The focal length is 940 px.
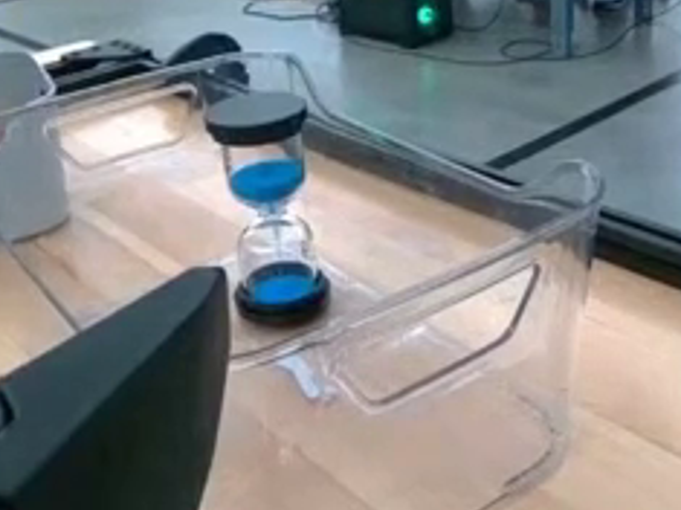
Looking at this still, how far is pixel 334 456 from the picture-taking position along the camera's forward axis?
1.210 ft

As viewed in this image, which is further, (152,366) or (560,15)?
(560,15)

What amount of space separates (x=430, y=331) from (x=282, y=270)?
80 millimetres

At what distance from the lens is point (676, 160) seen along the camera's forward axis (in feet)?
8.187

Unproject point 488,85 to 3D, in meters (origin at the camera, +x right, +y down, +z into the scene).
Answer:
(0.506, -0.582, 3.155)

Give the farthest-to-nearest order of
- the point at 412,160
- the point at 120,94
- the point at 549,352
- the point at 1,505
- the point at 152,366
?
the point at 120,94
the point at 412,160
the point at 549,352
the point at 152,366
the point at 1,505

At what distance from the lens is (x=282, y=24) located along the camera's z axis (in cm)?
401.5

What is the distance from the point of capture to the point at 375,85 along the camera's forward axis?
10.670 feet

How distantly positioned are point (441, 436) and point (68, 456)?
0.313 metres

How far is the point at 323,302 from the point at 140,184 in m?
0.213

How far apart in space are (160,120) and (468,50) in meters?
2.919

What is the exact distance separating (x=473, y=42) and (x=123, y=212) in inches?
125.59

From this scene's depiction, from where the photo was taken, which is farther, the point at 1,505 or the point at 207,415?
the point at 207,415

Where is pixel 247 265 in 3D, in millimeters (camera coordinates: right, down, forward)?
(-45, 4, 466)

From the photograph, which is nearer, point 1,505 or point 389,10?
point 1,505

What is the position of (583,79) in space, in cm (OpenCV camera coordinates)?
(82.5, -59.5, 310.5)

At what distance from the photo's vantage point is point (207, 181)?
0.612m

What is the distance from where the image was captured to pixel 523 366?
0.405 metres

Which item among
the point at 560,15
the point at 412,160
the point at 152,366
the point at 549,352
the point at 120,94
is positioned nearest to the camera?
the point at 152,366

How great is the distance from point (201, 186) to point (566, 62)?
2.918 metres

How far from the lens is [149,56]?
2.704 ft

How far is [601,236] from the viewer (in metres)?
0.472

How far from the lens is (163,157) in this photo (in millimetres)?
656
